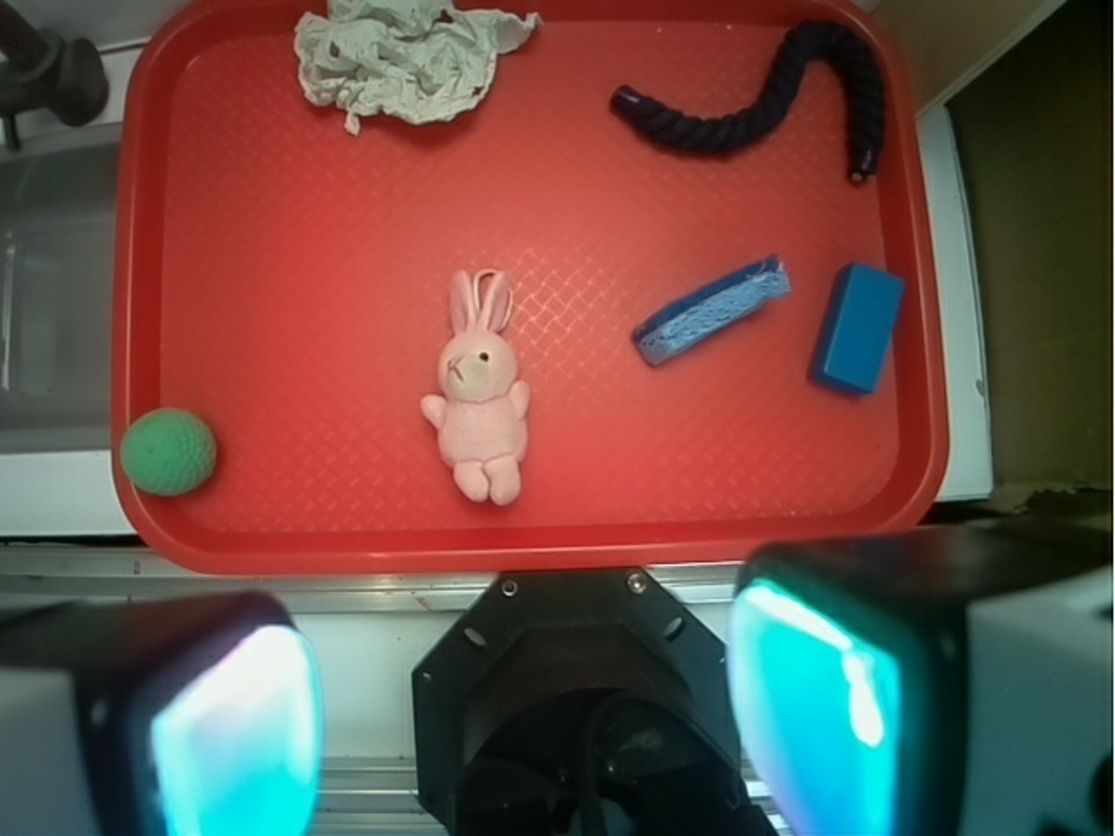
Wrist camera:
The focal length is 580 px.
Find the block and give the pixel. It may not be in the frame, in which case answer 'missing'.
(858, 326)
Where in the image can you see a crumpled tissue? It may not be in the frame, in which case answer 'missing'.
(405, 53)
Where in the image can you see the bunny? It may not be in the frame, in which case answer 'missing'.
(479, 397)
gripper aperture needed for the sponge? Measure in cm. A rough figure will do. Don't use digits. It may not be in the frame, in which case answer 'missing'.
two centimetres
